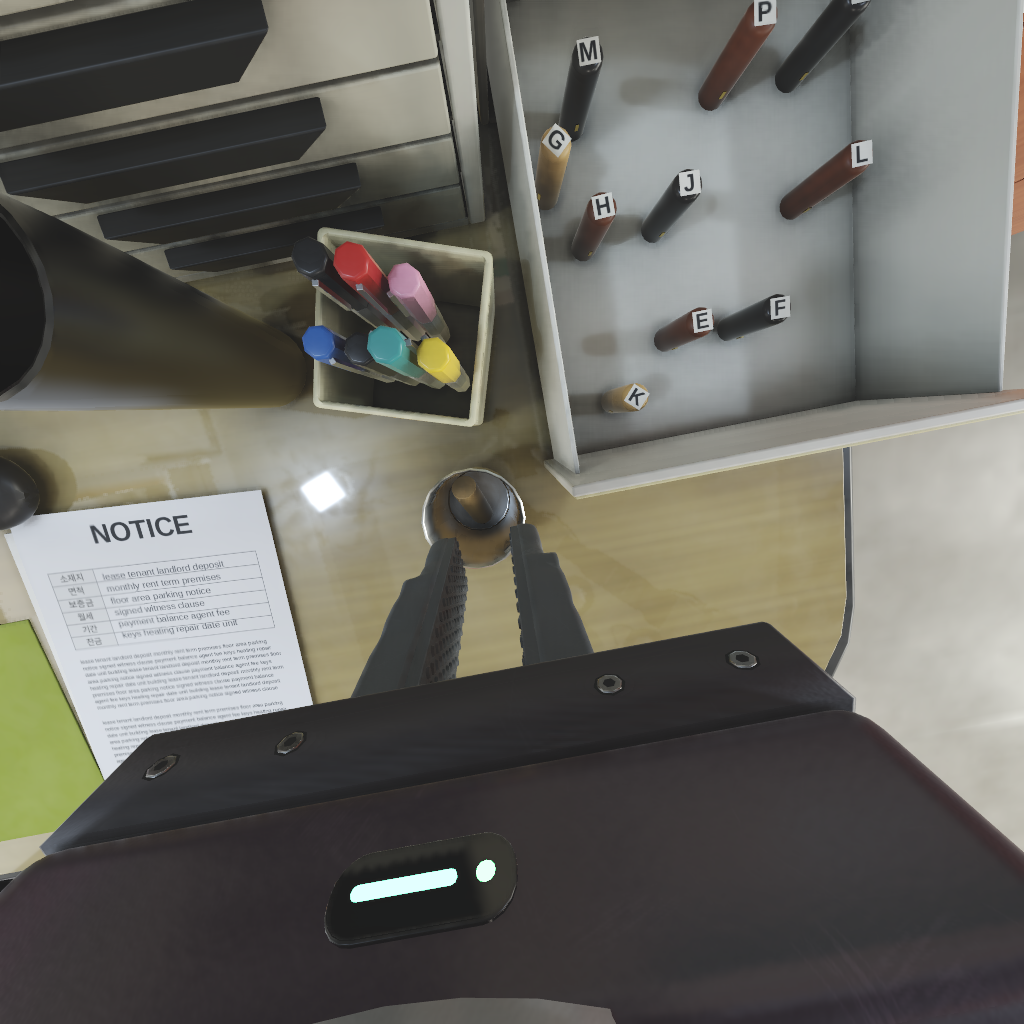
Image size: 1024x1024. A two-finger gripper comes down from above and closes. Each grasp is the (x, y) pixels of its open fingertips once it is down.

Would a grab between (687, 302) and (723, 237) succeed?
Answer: No

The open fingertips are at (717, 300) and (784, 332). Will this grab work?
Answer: Yes

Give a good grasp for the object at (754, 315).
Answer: [[742, 290], [756, 347]]

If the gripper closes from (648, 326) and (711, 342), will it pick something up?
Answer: Yes

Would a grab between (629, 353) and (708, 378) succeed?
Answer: No

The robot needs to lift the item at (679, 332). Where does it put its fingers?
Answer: [[670, 303], [690, 359]]

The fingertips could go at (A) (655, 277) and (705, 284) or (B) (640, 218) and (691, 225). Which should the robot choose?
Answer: B

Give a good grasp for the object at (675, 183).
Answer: [[645, 188], [689, 231]]

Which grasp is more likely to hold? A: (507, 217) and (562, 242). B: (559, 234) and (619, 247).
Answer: B

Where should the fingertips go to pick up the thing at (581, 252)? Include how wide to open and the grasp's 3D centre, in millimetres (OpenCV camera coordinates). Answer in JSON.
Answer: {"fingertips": [[565, 215], [618, 244]], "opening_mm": 39, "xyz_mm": [52, -184, 275]}

